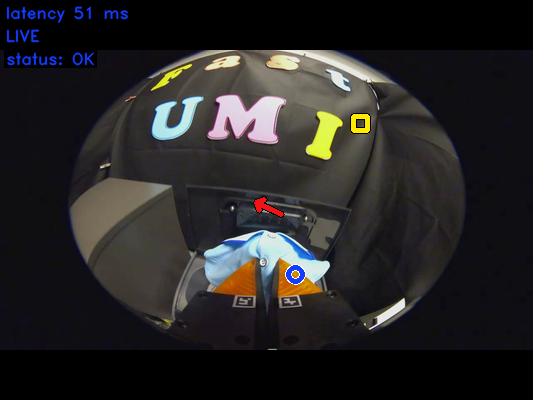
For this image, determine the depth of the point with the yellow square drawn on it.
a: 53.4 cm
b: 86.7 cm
a
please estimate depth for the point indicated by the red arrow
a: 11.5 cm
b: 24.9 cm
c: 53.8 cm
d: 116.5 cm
b
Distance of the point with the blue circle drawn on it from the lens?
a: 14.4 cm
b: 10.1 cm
b
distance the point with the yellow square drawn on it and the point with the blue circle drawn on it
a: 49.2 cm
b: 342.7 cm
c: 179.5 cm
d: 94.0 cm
d
